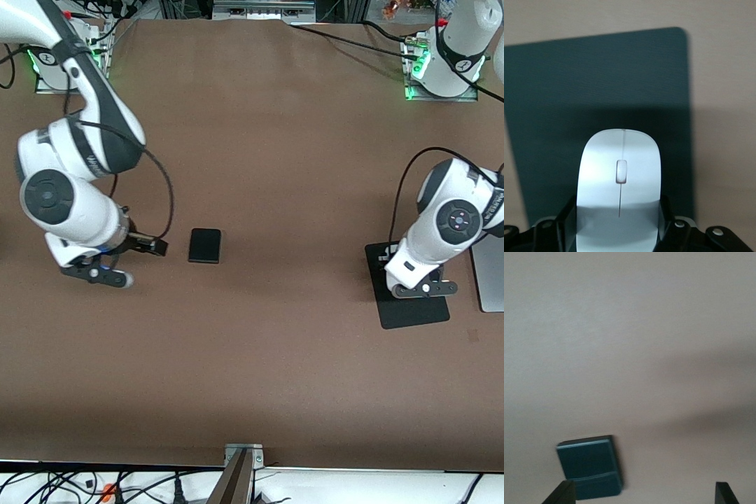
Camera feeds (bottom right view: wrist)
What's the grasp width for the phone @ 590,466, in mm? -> 73
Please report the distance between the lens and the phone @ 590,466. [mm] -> 305
